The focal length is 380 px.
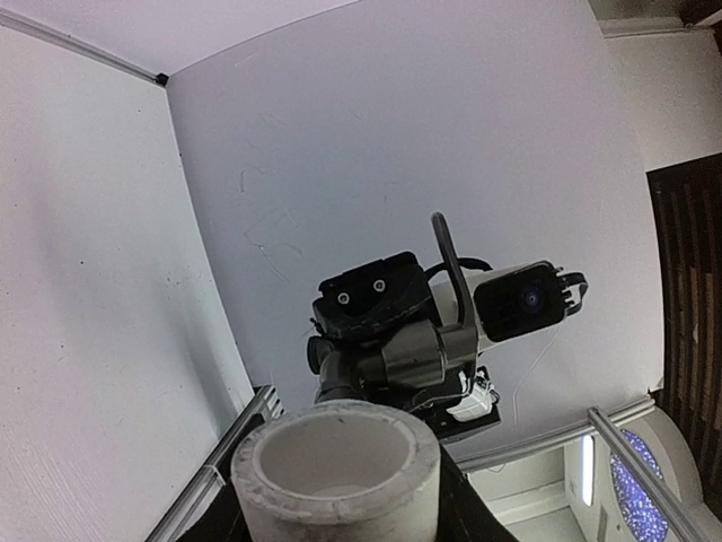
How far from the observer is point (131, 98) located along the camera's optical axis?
1.940 feet

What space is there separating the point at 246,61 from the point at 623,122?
0.821 metres

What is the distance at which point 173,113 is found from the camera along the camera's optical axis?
2.480 ft

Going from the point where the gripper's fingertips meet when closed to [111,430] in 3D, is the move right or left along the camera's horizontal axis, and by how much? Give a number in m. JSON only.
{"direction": "left", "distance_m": 0.302}

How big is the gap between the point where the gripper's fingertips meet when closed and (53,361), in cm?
41.9

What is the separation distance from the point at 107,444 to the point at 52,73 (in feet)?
1.690

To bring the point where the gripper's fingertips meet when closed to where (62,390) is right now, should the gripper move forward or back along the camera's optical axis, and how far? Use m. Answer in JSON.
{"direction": "forward", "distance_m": 0.242}

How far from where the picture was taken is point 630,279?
69.1 cm

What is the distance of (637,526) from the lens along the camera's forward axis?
83.06 inches

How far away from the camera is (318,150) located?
2.418 feet

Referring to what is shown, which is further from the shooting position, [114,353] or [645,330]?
[645,330]

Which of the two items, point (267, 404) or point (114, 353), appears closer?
point (114, 353)

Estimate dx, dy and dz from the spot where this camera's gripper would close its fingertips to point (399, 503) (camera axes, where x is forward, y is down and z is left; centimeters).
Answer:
(-4.0, -1.3, -0.8)

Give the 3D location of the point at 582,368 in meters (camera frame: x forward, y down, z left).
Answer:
(0.734, 0.235, -0.519)

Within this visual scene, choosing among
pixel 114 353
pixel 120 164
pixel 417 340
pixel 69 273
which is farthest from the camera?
pixel 120 164

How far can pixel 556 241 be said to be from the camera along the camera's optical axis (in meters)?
0.704

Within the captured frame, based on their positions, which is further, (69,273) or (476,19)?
(476,19)

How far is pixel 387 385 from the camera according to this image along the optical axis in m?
0.209

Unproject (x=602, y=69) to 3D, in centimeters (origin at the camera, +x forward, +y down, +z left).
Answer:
(63.0, -41.7, -54.0)

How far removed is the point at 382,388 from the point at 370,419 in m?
0.147

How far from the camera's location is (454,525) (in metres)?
0.060

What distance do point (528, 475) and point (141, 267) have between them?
19.863ft

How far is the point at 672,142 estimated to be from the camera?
105.3cm

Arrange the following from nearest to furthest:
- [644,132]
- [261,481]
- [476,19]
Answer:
[261,481] → [476,19] → [644,132]

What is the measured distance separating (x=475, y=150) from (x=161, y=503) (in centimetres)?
79.9

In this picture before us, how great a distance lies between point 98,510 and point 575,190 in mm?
942

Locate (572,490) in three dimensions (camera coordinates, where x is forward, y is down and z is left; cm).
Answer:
(441.7, 339.7, -331.8)
